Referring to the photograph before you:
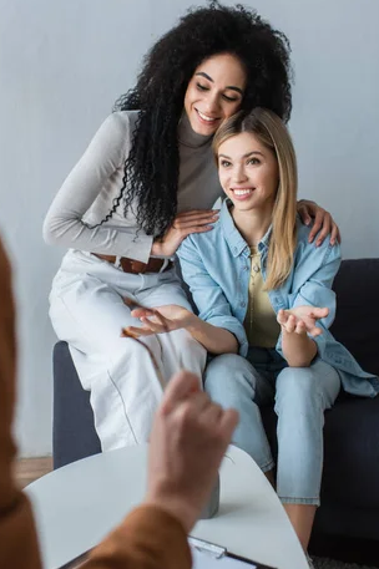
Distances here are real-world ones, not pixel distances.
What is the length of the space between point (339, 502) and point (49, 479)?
74 cm

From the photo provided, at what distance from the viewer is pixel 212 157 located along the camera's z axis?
6.98 ft

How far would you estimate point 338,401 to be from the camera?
6.24 ft

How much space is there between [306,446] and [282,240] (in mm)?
532

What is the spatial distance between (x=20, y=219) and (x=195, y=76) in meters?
0.76

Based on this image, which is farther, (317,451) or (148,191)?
(148,191)

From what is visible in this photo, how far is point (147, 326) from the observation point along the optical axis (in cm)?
175

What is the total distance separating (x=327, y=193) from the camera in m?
2.50

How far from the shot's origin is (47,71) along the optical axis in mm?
2356

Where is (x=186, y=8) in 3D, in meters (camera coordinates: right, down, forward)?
(-0.01, -0.84, 2.37)

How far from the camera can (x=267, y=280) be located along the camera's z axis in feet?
6.44

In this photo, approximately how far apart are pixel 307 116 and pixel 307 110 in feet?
0.06

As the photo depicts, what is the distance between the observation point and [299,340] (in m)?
1.79

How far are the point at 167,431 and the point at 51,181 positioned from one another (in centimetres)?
193

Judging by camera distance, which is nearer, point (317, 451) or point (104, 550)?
point (104, 550)

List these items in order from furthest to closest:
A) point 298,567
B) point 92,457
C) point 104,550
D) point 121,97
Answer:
point 121,97, point 92,457, point 298,567, point 104,550

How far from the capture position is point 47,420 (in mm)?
2562

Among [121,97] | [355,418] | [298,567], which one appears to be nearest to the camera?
[298,567]

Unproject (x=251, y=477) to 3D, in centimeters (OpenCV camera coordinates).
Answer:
(11, 33, 136)

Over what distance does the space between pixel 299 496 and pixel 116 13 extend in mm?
1525

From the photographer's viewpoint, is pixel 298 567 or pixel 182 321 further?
pixel 182 321

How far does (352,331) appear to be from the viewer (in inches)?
85.7

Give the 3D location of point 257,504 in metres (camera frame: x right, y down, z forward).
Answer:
(0.11, 0.35, 1.25)
